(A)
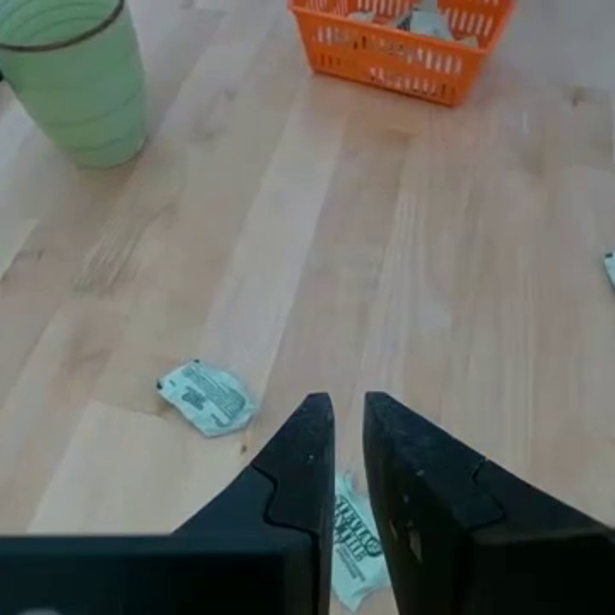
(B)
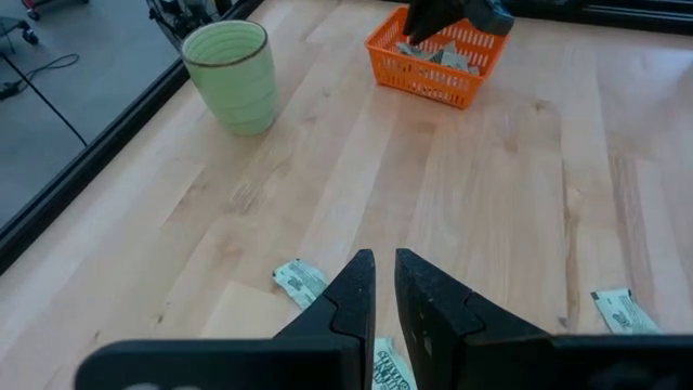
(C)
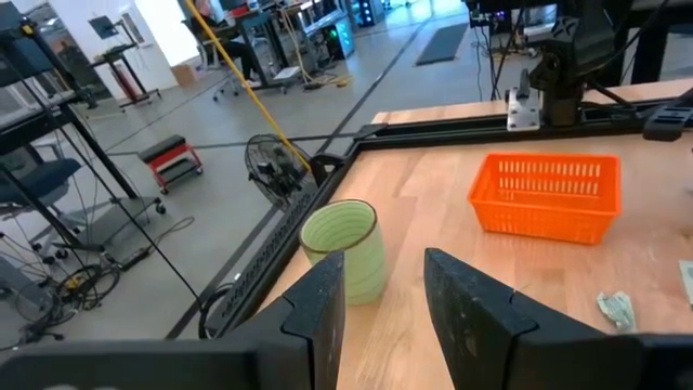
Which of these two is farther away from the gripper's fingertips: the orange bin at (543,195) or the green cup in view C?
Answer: orange bin
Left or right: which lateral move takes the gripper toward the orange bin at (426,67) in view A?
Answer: right
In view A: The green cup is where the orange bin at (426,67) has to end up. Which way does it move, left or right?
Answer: left
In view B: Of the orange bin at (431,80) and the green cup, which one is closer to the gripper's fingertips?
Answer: green cup
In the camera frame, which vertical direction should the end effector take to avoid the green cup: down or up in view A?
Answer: down
